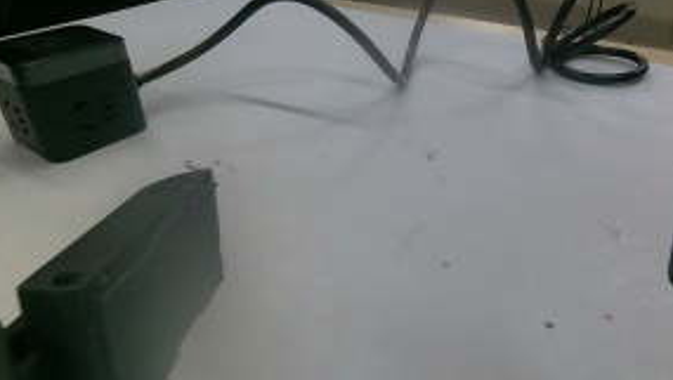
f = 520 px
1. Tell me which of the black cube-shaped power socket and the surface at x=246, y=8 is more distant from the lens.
the surface at x=246, y=8
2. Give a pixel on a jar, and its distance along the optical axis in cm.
not found
